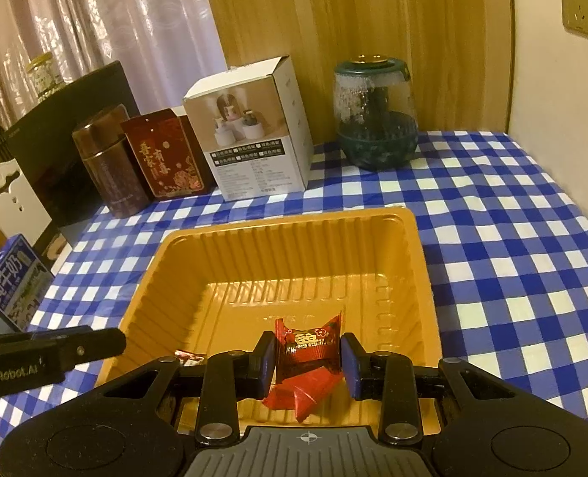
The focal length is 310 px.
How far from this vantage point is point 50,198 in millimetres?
757

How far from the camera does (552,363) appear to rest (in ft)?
0.64

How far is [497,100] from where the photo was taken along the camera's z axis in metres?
0.46

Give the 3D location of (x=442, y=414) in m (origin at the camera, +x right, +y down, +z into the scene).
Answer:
(0.039, 0.046, 0.068)

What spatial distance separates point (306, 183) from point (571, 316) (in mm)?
393

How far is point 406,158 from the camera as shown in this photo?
17.55 inches

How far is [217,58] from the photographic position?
3.914 feet

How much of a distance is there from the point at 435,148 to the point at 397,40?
0.20 meters

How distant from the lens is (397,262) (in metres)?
0.28

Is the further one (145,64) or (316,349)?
(145,64)

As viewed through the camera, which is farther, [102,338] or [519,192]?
[519,192]

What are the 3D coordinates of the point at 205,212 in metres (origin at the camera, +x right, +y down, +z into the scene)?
(-0.140, -0.042, 0.487)

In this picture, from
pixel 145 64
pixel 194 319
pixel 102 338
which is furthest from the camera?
pixel 145 64

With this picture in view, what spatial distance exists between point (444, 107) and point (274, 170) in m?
0.33

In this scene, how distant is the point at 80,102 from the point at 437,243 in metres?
0.82

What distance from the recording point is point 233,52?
45.4 cm

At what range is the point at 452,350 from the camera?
0.781 ft

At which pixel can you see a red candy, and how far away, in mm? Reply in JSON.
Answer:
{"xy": [308, 345], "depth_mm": 132}
